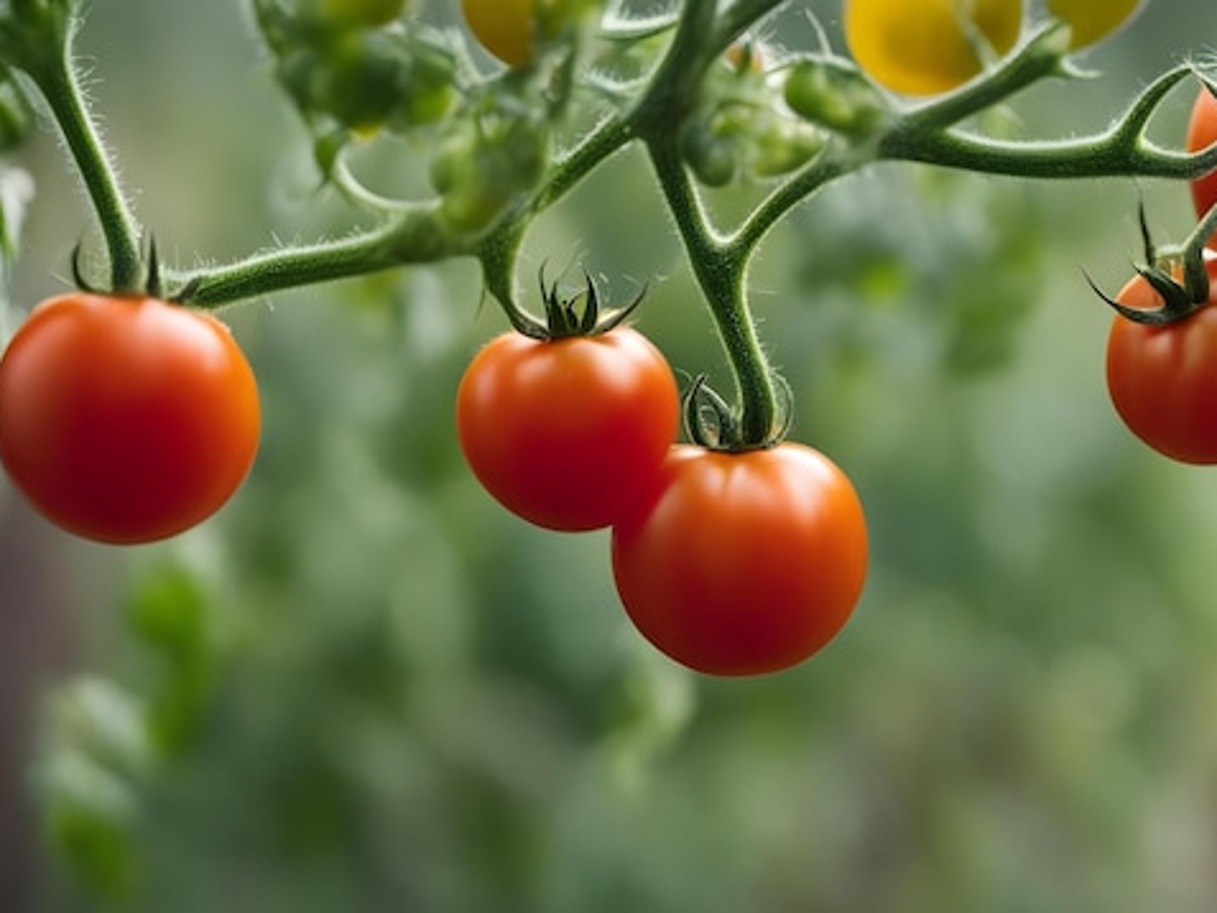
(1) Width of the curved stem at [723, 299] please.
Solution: It measures about 5 mm.
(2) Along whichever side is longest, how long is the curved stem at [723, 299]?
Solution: Probably 38 mm.
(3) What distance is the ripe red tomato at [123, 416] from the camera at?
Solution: The ripe red tomato at [123, 416] sits about 316 mm away.
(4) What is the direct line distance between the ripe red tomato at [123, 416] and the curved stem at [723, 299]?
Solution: Around 72 mm, point to point.
